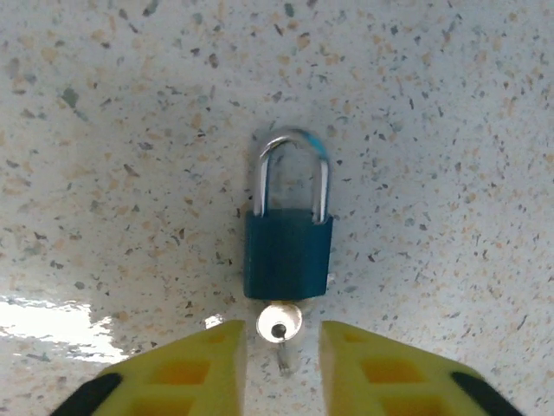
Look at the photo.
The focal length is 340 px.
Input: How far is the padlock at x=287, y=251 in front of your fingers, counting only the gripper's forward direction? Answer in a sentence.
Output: The forward offset of the padlock at x=287, y=251 from the gripper's fingertips along the gripper's pointing direction is 0.5 inches.
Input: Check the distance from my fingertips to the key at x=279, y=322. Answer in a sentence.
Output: Measured at the fingertips, my distance to the key at x=279, y=322 is 0.4 inches.
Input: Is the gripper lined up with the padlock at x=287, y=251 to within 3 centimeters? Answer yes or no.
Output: yes
